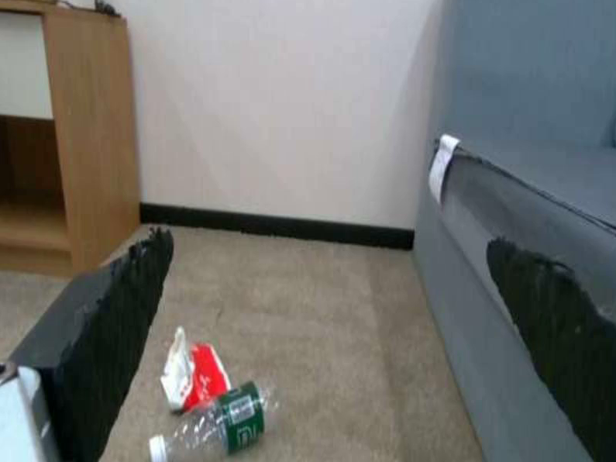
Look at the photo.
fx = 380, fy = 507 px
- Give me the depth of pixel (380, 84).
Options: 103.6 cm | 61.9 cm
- 103.6 cm
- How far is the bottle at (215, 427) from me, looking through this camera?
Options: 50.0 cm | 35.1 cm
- 50.0 cm
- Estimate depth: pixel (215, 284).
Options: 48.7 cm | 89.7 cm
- 89.7 cm
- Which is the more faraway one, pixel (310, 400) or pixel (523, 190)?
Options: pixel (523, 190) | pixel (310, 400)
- pixel (310, 400)
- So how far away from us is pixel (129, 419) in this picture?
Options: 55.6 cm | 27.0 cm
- 55.6 cm
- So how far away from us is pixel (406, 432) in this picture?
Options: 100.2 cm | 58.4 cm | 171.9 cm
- 58.4 cm
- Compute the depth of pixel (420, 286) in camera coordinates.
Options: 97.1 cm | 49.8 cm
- 97.1 cm
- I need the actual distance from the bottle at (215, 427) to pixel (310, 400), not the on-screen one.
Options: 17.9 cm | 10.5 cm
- 17.9 cm
